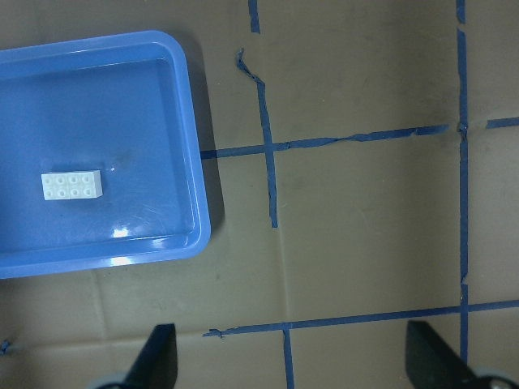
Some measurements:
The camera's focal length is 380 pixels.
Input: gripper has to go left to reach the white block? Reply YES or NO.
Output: YES.
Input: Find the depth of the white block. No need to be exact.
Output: 46cm.
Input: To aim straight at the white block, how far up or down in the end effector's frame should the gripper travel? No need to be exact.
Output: 3cm up.
